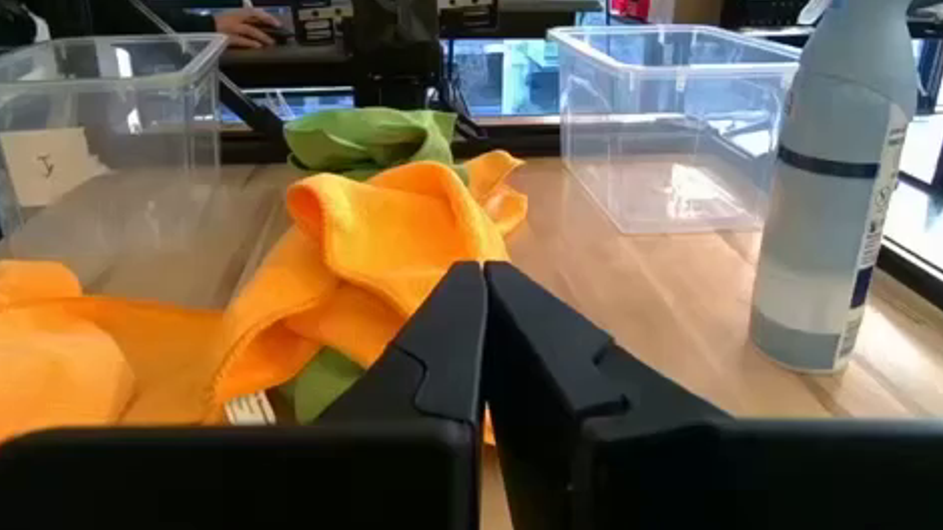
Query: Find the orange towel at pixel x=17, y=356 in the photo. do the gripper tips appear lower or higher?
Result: higher
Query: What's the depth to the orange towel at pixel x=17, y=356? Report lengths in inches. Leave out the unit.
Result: 11.9
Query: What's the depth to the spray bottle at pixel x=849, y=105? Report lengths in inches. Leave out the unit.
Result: 13.0
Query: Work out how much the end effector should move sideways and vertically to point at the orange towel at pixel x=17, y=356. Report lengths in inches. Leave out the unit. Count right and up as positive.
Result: -8.0, -5.1
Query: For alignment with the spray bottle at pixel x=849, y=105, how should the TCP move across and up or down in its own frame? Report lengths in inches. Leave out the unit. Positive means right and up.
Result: +8.0, -1.0
